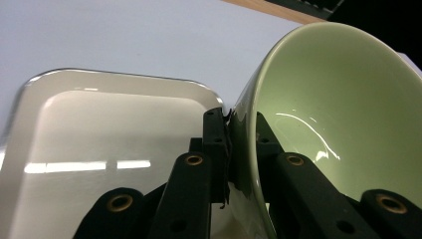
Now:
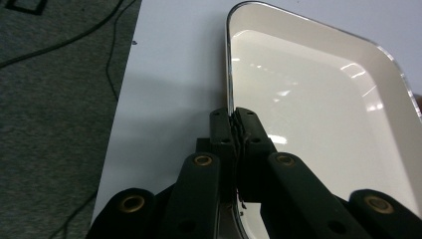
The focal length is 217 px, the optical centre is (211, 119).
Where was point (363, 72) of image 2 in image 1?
[193, 106]
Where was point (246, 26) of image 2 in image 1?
[65, 86]
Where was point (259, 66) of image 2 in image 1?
[78, 119]
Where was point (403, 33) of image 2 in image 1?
[249, 64]
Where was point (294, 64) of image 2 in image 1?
[118, 111]
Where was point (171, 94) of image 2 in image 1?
out of view
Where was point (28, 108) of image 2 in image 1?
out of view
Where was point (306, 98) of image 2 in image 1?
[127, 140]
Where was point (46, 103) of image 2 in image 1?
out of view
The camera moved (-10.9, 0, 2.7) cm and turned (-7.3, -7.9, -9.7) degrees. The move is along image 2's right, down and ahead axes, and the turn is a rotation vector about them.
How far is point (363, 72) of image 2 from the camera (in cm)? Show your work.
Same point in image 1: (193, 106)
Lens distortion: small
Without the rotation = (193, 106) rotated by (7.3, 7.9, 9.7) degrees = (228, 78)
Shift in x = 228 − 363 = -135 px
Pixels from centre = 228 − 211 = 17 px
Depth = (focal length × move right − pixels from centre × move ahead) ÷ shift = (217 × (-10.9) − 17 × 2.7) ÷ (-135) = (-2365.3 − 45.9) ÷ (-135) = -2411.2 ÷ (-135) = 17.9 cm
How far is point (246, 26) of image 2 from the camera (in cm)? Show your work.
Same point in image 1: (65, 86)
Lens distortion: small
Without the rotation = (65, 86) rotated by (7.3, 7.9, 9.7) degrees = (110, 40)
Shift in x = 110 − 246 = -136 px
Pixels from centre = 110 − 211 = -101 px
Depth = (focal length × move right − pixels from centre × move ahead) ÷ shift = (217 × (-10.9) − (-101) × 2.7) ÷ (-136) = (-2365.3 − (-272.7)) ÷ (-136) = -2092.6 ÷ (-136) = 15.4 cm
